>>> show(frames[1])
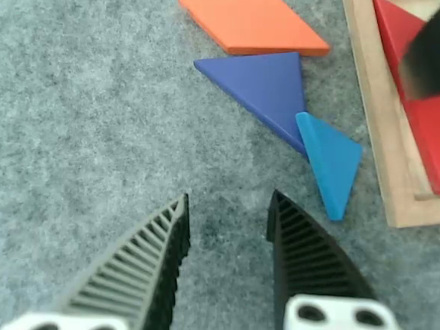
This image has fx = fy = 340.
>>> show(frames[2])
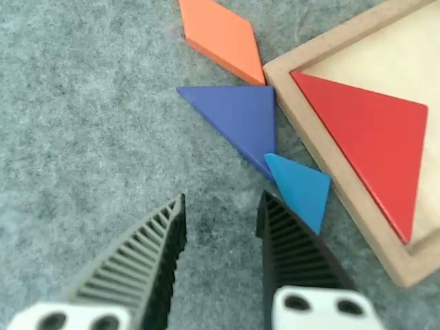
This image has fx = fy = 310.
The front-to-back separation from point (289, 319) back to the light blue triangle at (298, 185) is 7.1cm.
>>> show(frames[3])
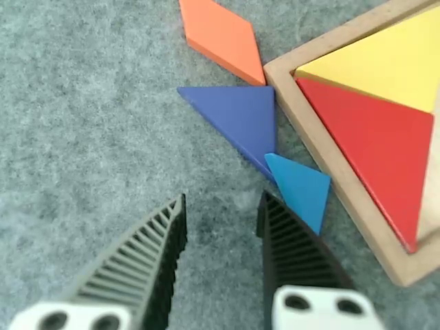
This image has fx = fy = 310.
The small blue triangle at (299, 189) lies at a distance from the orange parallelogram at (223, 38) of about 8.5cm.
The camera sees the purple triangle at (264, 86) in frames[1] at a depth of 14.9cm.
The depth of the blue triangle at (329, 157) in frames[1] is 14.0cm.
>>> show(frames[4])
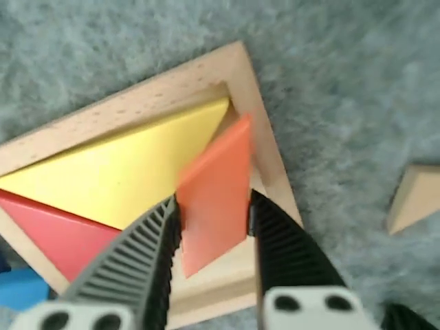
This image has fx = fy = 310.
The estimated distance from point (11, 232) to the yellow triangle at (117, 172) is 5.6cm.
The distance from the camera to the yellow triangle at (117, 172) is 12.1cm.
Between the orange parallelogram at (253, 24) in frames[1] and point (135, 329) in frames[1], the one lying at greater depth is the orange parallelogram at (253, 24) in frames[1].
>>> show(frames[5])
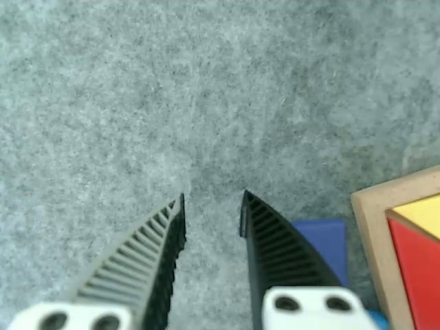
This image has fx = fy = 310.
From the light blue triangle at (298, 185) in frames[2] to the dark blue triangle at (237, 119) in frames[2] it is 4.1cm.
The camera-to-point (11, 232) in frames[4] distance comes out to 13.2cm.
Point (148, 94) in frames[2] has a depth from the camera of 15.8cm.
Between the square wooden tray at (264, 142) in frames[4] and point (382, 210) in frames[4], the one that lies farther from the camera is point (382, 210) in frames[4].
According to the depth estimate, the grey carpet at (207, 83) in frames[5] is 13.8cm from the camera.
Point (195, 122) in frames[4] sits 11.3cm from the camera.
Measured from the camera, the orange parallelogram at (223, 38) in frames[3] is 15.8cm away.
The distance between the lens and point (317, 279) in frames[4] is 8.2cm.
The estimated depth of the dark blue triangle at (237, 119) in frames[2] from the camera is 14.6cm.
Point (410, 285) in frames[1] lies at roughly 13.9cm from the camera.
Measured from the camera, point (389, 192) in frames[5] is 13.6cm away.
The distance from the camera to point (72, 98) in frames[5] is 13.6cm.
